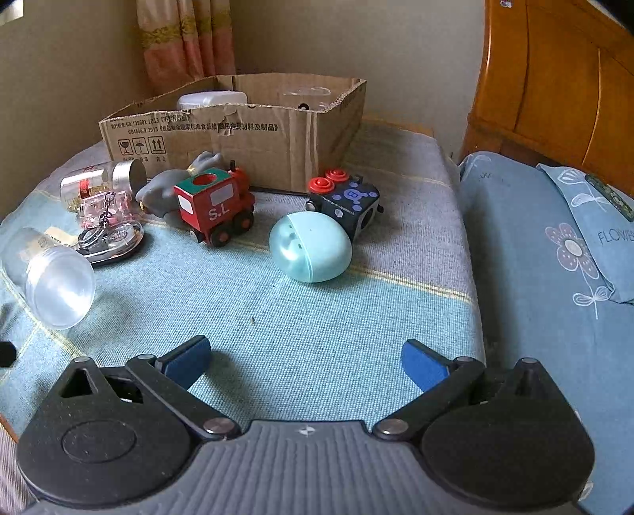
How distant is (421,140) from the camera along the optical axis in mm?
375

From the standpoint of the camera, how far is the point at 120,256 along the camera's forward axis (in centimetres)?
19.5

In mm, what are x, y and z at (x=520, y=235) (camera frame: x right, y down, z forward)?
(364, -63, 404)

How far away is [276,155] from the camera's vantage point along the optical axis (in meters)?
0.225

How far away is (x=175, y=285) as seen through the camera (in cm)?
18.3

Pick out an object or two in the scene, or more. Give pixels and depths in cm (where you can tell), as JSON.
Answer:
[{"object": "red toy train", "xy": [216, 206], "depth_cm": 18.7}, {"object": "clear cup", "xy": [305, 97]}, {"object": "dark toy car", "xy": [349, 200], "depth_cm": 20.5}, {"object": "white case", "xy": [212, 99], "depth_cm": 31.0}, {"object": "clear jar", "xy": [52, 273]}, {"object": "pale blue egg-shaped case", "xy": [311, 246], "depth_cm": 17.8}]

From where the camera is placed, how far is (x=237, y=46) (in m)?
0.780

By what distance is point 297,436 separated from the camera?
5.4 cm

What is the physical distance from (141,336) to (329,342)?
112 millimetres

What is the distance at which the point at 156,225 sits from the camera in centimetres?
23.0

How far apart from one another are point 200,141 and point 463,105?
2.836ft

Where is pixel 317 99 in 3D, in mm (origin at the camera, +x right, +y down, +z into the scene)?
(15, -230, 346)

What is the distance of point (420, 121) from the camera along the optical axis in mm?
817

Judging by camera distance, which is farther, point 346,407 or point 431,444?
point 346,407

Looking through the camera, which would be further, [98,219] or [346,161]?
[346,161]

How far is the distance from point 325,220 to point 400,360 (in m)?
0.102

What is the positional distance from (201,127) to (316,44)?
2.583ft

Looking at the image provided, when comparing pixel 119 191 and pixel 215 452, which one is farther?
pixel 119 191
